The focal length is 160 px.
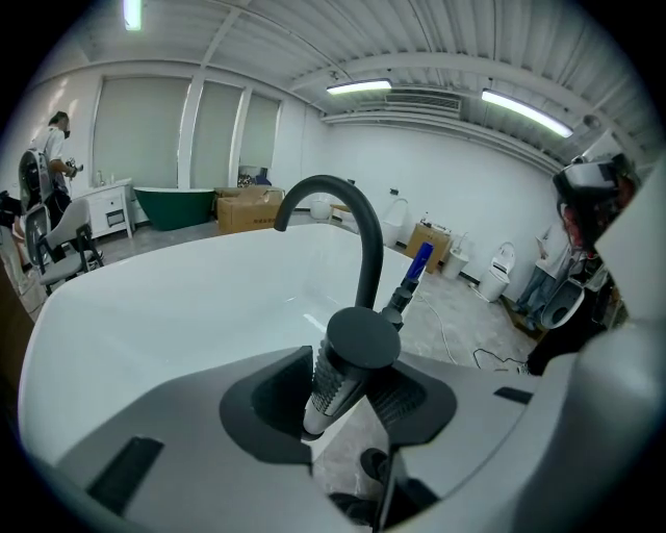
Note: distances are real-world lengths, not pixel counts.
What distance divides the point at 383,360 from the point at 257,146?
398.9cm

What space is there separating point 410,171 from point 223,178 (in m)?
3.831

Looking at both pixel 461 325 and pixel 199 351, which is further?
pixel 461 325

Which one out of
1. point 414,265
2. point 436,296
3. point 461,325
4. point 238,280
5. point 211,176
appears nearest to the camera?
point 414,265

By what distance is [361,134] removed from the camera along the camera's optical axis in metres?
3.174

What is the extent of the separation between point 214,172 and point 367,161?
3.311 metres

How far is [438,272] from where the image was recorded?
8.054ft

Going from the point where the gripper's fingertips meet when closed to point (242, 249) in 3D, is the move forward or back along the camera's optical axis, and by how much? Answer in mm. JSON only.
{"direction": "forward", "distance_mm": 531}

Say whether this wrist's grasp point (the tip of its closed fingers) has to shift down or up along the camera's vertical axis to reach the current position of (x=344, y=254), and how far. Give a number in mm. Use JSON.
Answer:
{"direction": "up", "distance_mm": 140}

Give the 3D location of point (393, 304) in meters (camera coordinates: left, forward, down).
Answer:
(-0.143, 0.372, 0.092)

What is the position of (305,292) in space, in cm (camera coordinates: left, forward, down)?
(21.9, 111.7, 17.8)

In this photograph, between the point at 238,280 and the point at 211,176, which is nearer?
the point at 238,280

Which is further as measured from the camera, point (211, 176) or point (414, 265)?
point (211, 176)

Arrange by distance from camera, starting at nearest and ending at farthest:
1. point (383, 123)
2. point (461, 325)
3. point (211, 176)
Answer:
point (461, 325)
point (211, 176)
point (383, 123)

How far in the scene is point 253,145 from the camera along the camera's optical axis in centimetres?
254.6

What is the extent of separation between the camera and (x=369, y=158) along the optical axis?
325.1cm

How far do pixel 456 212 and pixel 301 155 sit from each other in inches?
148.94

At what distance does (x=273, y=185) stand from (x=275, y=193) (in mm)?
1692

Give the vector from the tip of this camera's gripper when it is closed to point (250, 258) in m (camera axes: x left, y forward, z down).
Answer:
(0.407, 0.574, -0.094)

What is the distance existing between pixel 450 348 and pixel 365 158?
3.991 m

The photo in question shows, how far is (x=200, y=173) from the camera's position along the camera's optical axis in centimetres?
213.2

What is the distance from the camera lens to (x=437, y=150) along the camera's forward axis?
2.368 metres

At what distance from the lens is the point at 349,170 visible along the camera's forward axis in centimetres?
366.1

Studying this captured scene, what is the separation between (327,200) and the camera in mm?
4053

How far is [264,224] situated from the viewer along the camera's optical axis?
2.130m

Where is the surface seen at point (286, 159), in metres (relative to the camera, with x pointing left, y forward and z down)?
(1.177, 3.269, -2.585)

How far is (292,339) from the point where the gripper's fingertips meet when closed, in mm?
796
